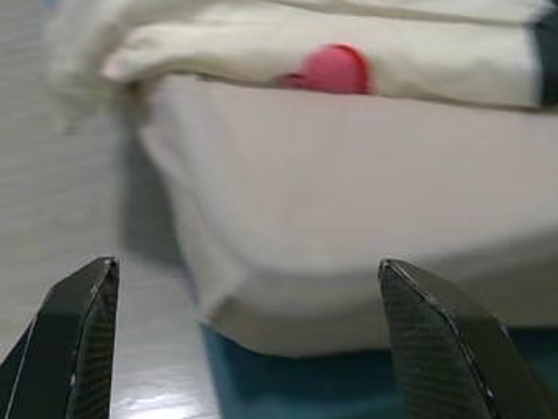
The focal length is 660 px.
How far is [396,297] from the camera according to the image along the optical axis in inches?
4.53

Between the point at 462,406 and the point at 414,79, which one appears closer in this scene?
the point at 462,406

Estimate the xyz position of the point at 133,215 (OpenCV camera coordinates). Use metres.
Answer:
(-0.189, 0.008, 0.860)

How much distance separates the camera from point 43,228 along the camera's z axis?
0.842 m

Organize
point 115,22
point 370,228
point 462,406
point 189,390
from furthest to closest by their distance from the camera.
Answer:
point 189,390
point 115,22
point 370,228
point 462,406

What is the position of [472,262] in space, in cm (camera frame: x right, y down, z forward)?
(11.8, 3.3, 43.4)

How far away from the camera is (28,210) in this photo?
2.799 feet

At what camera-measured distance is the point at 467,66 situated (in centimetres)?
46.2

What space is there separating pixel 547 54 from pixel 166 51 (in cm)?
25.3

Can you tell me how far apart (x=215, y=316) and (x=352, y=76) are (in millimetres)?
187

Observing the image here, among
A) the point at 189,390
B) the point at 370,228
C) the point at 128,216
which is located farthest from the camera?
the point at 128,216

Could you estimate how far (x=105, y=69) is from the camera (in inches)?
20.12

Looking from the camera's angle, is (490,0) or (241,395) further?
(241,395)

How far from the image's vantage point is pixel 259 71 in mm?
466

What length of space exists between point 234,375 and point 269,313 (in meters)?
0.148

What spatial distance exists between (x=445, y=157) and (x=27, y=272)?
22.28 inches

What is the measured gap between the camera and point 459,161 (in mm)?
453

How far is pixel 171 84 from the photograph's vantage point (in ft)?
1.560

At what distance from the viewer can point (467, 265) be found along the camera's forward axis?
0.434m

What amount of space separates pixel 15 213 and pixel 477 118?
0.615m

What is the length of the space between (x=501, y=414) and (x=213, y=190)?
36.9cm

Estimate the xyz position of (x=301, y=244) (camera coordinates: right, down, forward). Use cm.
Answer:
(1.3, 2.2, 42.3)

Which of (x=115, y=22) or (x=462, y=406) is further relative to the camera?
(x=115, y=22)
